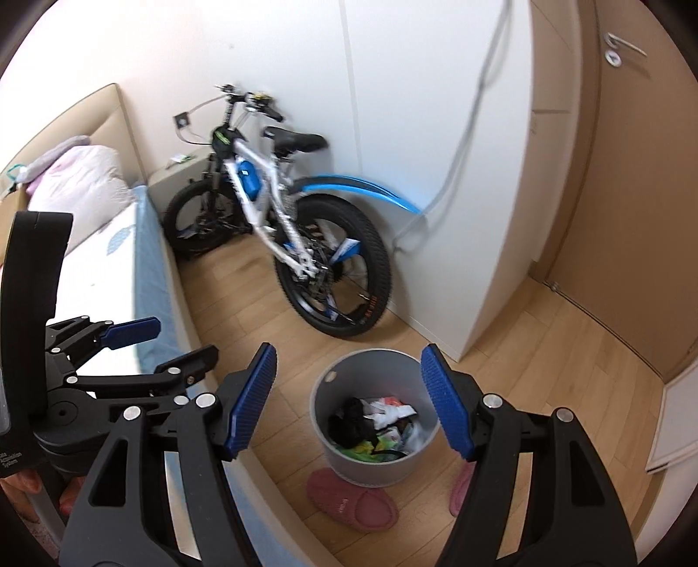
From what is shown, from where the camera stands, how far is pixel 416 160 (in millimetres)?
486

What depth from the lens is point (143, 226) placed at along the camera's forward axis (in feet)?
2.11

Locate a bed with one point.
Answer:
(99,270)

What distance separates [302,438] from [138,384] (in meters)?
0.64

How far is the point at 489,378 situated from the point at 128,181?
178.6 cm

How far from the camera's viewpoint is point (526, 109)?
0.26 metres

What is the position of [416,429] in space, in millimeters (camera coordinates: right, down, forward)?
(169, 371, 579)

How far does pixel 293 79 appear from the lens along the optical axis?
24.38 inches

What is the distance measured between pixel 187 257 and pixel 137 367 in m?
1.24

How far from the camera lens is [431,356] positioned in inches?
4.15

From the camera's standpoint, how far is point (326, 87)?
1.799 ft

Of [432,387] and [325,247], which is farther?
[325,247]

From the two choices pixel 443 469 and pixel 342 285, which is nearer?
pixel 443 469

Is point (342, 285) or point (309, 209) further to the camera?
point (342, 285)

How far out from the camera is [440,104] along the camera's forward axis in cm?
36.9

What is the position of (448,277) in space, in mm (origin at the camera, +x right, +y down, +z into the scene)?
(233, -7, 596)

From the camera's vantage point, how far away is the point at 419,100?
15.52 inches

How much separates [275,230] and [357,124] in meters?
0.43
